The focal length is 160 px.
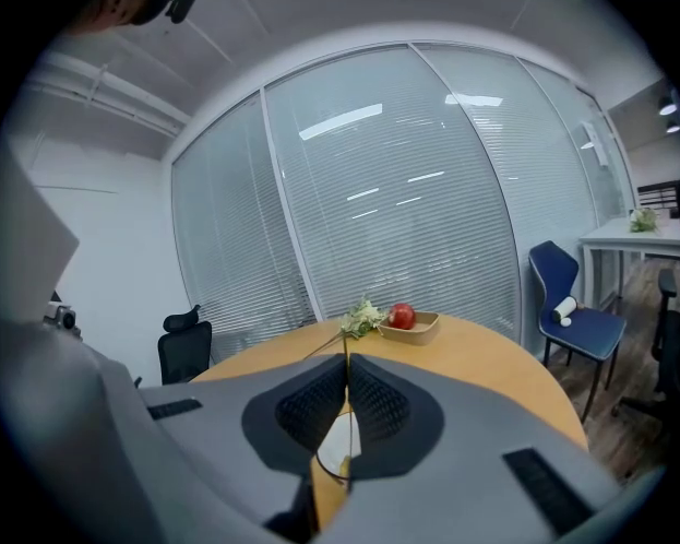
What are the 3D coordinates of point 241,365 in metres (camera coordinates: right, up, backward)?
(-0.370, -0.347, -0.520)

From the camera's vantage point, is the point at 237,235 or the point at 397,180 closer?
the point at 397,180

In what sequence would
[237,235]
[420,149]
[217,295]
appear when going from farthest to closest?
[217,295], [237,235], [420,149]

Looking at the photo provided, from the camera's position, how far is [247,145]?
0.84 meters

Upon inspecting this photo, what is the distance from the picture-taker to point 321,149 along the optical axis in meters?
0.74

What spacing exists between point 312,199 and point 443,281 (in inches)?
29.57

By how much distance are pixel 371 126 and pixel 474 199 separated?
627 millimetres

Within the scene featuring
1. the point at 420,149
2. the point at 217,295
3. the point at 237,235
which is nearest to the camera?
the point at 420,149

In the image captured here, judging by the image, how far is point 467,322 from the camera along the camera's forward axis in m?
0.38

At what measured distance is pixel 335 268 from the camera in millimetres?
801

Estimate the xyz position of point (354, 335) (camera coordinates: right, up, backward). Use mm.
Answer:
(46, -212, -524)

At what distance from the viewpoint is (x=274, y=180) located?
2.708ft

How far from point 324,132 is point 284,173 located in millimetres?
308

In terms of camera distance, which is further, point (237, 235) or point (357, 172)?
point (237, 235)

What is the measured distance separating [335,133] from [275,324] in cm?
111.8

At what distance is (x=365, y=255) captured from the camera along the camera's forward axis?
763 mm

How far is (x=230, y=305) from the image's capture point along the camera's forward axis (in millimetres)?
990

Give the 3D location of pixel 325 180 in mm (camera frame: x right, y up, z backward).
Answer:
(-73, 453, -760)

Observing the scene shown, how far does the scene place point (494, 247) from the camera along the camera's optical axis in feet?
2.03

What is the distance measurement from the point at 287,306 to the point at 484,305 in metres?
1.05

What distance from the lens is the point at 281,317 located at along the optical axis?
91.5 cm

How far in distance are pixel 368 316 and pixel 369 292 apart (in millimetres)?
247

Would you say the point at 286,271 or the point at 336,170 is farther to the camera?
the point at 286,271
